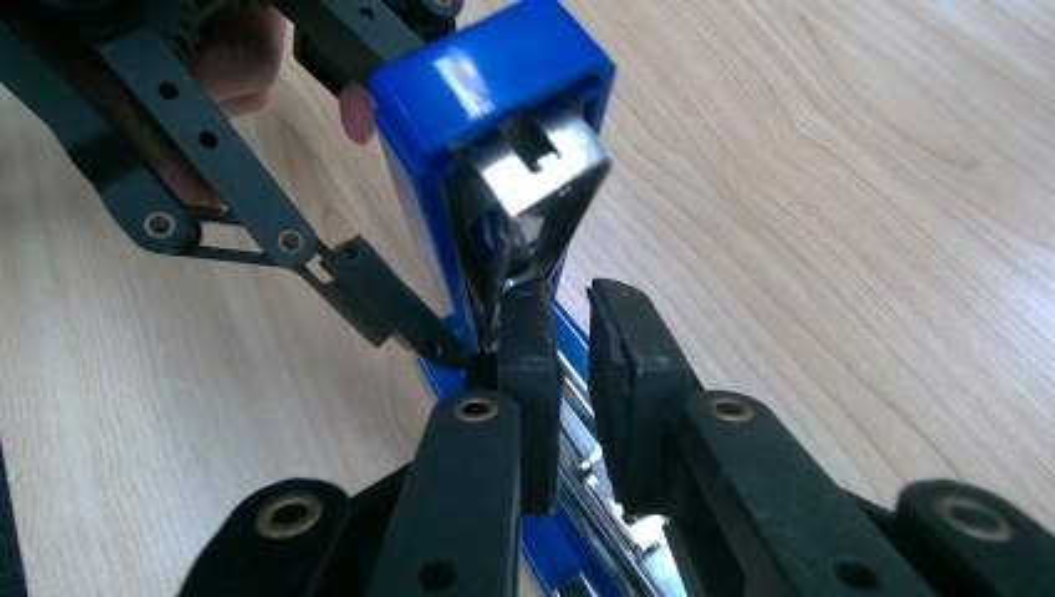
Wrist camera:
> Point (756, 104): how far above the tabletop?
It's 0.0 cm up.
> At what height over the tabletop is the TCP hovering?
I'd estimate 6.9 cm.
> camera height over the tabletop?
The camera is at 17.4 cm.
